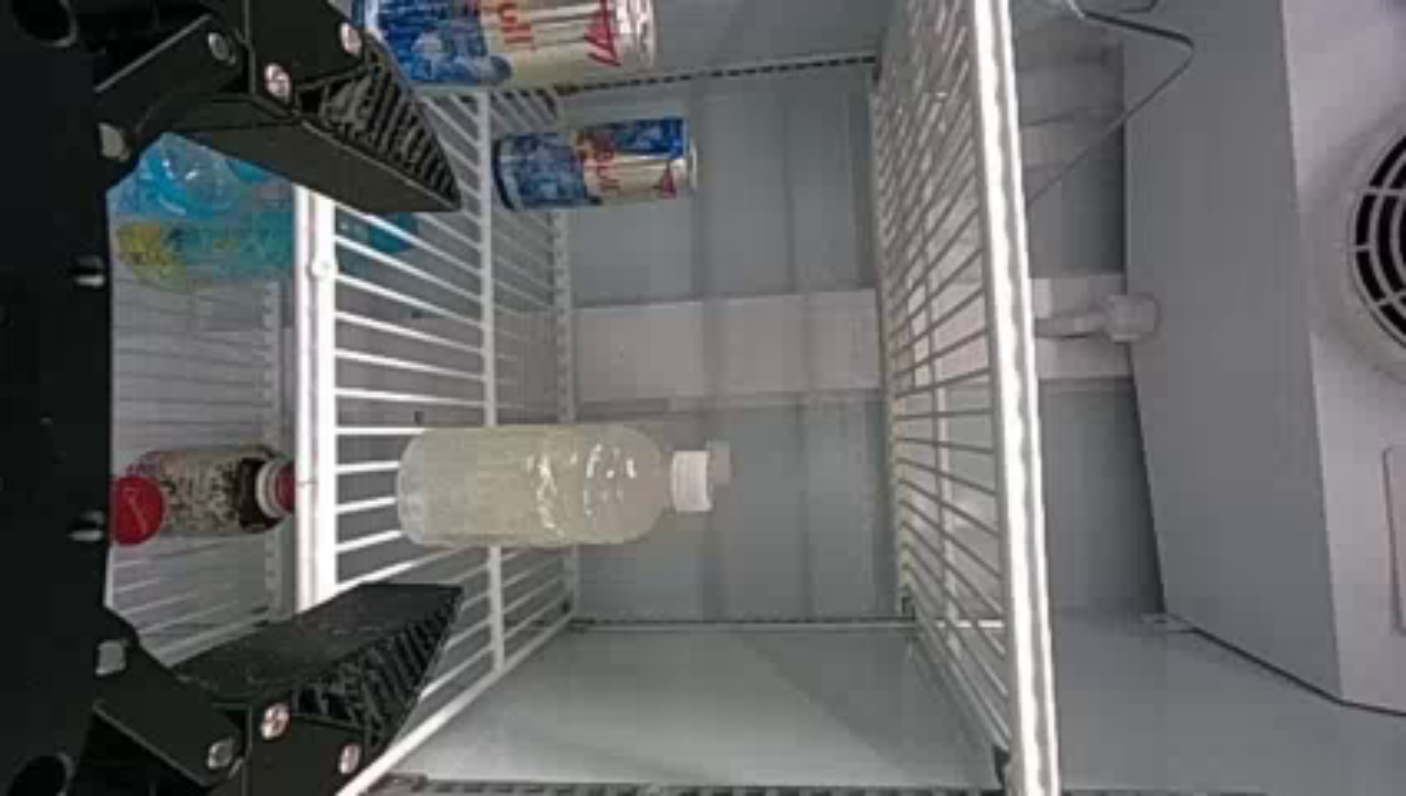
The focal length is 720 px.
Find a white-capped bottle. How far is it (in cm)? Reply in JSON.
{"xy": [509, 485], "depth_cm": 33.7}
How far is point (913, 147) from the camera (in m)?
0.45
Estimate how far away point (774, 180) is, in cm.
63.4
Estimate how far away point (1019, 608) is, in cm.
26.0
